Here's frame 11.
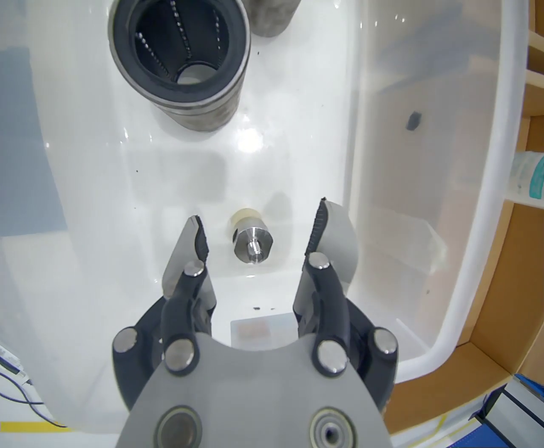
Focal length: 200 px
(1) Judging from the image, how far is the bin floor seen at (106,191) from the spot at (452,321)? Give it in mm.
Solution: 229 mm
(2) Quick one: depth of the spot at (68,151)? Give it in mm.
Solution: 130 mm
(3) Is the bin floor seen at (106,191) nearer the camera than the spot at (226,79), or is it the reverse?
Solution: The spot at (226,79)
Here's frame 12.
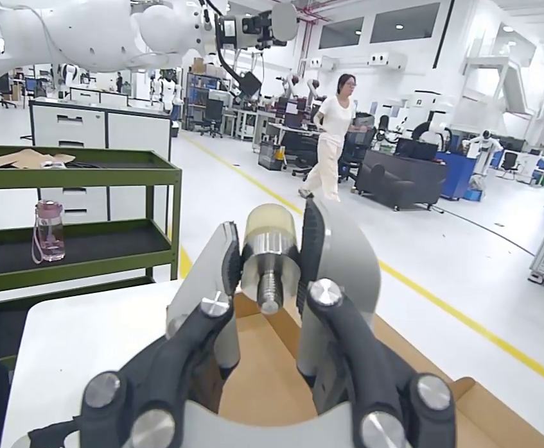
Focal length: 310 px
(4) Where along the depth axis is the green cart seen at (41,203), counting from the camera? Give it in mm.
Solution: 1023 mm
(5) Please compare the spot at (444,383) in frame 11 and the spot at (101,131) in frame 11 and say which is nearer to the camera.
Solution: The spot at (101,131) in frame 11
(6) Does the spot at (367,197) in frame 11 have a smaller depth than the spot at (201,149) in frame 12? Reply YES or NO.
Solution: YES
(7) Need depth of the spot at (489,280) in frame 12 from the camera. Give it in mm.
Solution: 2221 mm
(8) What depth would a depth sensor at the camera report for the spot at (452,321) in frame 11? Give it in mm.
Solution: 98 mm
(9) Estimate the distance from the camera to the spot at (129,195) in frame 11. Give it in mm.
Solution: 147 mm
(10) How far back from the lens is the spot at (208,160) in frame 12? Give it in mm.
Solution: 4643 mm
